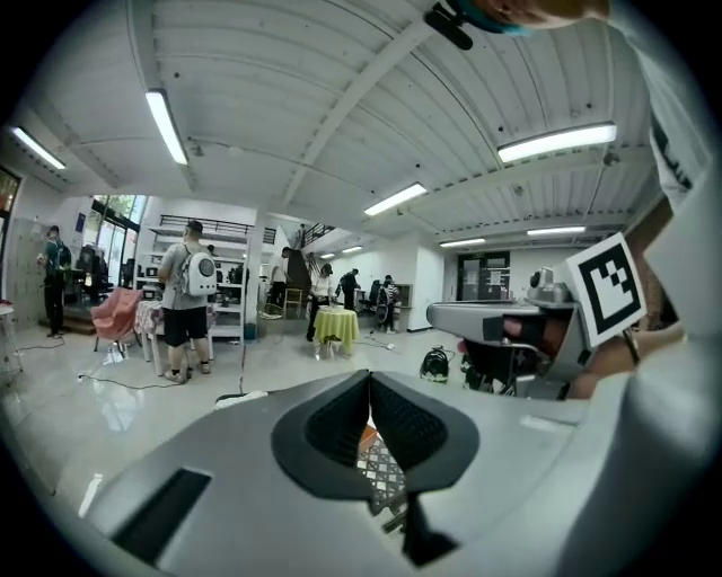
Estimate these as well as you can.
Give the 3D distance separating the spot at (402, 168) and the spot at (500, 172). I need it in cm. 139.6
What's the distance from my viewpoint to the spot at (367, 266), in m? 5.718
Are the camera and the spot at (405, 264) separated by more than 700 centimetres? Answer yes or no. no
